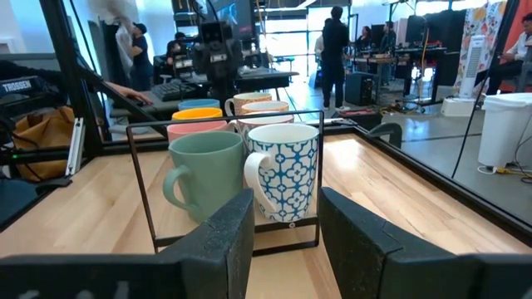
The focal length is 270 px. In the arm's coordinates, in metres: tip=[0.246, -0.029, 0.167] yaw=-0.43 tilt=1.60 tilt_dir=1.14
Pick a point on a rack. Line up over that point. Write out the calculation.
Rack: at (174, 225)
Spot straight below the gripper: below the image
Gap right in the image ≈ -0.122 m
Gap up in the image ≈ 0.180 m
Image right, in the arm's axes = (cos(yaw), sin(yaw)) = (cos(-0.43), sin(-0.43)) = (0.909, -0.417)
Image up, in the arm's axes = (-sin(yaw), cos(yaw)) = (0.417, 0.909)
Move = gap right × image right + gap up × image up = -0.122 × (0.909, -0.417) + 0.180 × (0.417, 0.909) = (-0.036, 0.214) m
Goal = tip + move = (0.246, -0.029) + (-0.036, 0.214) = (0.210, 0.185) m
Length of the move = √((-0.036)² + 0.214²) = 0.217 m
Lined up already (within 0.02 m)? 0.217 ≥ 0.02, so no
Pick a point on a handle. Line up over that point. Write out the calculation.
Handle: at (258, 158)
Spot straight below the gripper: below the image
Gap right in the image ≈ -0.018 m
Gap up in the image ≈ 0.170 m
Image right, in the arm's axes = (cos(yaw), sin(yaw)) = (cos(-0.43), sin(-0.43)) = (0.909, -0.417)
Image up, in the arm's axes = (-sin(yaw), cos(yaw)) = (0.417, 0.909)
Move = gap right × image right + gap up × image up = -0.018 × (0.909, -0.417) + 0.170 × (0.417, 0.909) = (0.055, 0.162) m
Goal = tip + move = (0.246, -0.029) + (0.055, 0.162) = (0.301, 0.133) m
Length of the move = √(0.055² + 0.162²) = 0.171 m
Lined up already (within 0.02 m)? 0.171 ≥ 0.02, so no
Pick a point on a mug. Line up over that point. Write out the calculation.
Mug: at (279, 167)
Spot straight below the gripper: below the image
Gap right in the image ≈ 0.005 m
Gap up in the image ≈ 0.181 m
Image right, in the arm's axes = (cos(yaw), sin(yaw)) = (cos(-0.43), sin(-0.43)) = (0.909, -0.417)
Image up, in the arm's axes = (-sin(yaw), cos(yaw)) = (0.417, 0.909)
Move = gap right × image right + gap up × image up = 0.005 × (0.909, -0.417) + 0.181 × (0.417, 0.909) = (0.080, 0.162) m
Goal = tip + move = (0.246, -0.029) + (0.080, 0.162) = (0.326, 0.133) m
Length of the move = √(0.080² + 0.162²) = 0.181 m
Lined up already (within 0.02 m)? 0.181 ≥ 0.02, so no
